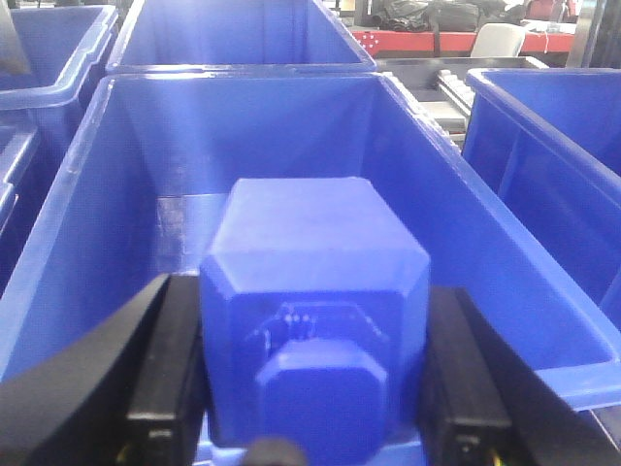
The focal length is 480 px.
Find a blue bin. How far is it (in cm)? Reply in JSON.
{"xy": [181, 36], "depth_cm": 97.5}
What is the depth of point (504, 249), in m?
0.36
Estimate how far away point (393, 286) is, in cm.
7.8
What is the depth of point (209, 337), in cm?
8.6
